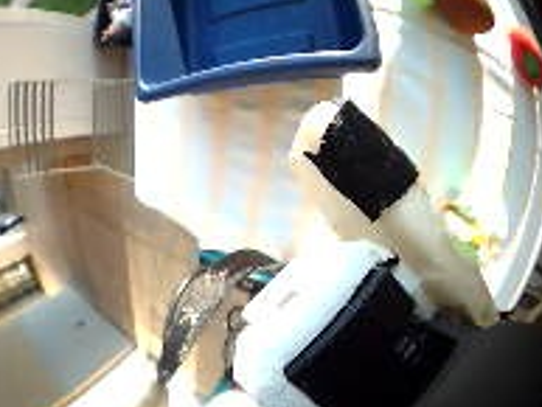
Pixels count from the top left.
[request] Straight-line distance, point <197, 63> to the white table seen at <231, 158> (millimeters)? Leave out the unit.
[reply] 142
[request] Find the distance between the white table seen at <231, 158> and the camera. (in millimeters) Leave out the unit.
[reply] 282
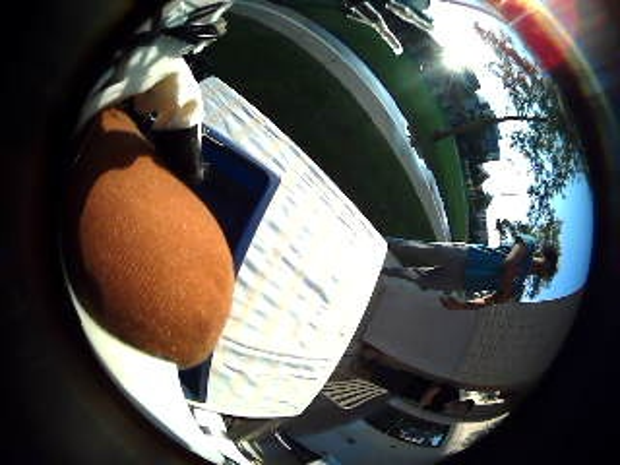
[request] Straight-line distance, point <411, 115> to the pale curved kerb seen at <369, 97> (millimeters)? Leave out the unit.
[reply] 2036
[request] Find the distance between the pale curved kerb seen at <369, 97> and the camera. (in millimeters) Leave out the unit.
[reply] 1871
